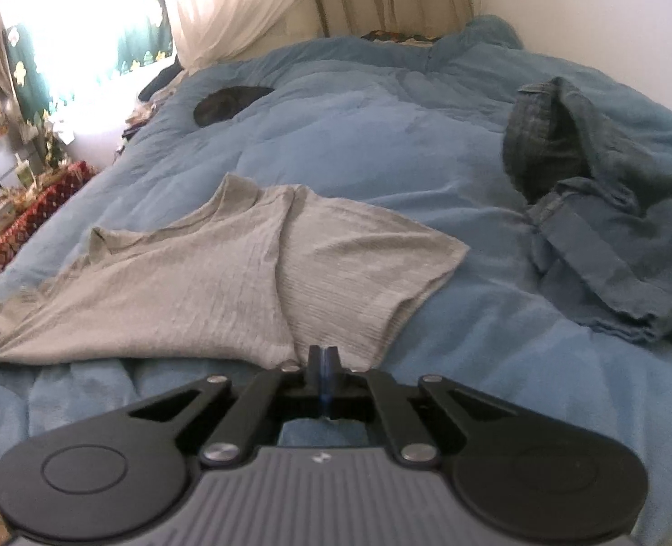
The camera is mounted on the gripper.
pixel x=61, y=139 z-depth: 70.8 in
pixel x=570, y=384 or pixel x=466, y=197 in front: pixel x=570, y=384
more distant: pixel x=114, y=332 or pixel x=476, y=292: pixel x=114, y=332
pixel x=399, y=55 or pixel x=571, y=311 nearer camera: pixel x=571, y=311
